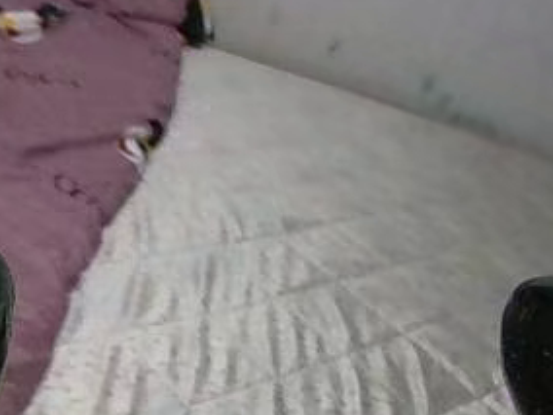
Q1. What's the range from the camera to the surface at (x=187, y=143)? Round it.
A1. 103 cm

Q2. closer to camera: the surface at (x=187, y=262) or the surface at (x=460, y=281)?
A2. the surface at (x=187, y=262)

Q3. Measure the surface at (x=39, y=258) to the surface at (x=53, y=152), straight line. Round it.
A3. 20 cm

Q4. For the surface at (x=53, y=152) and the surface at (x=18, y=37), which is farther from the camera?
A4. the surface at (x=18, y=37)

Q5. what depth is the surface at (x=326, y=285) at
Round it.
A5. 84 cm

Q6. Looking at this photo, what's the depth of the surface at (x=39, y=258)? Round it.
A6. 67 cm

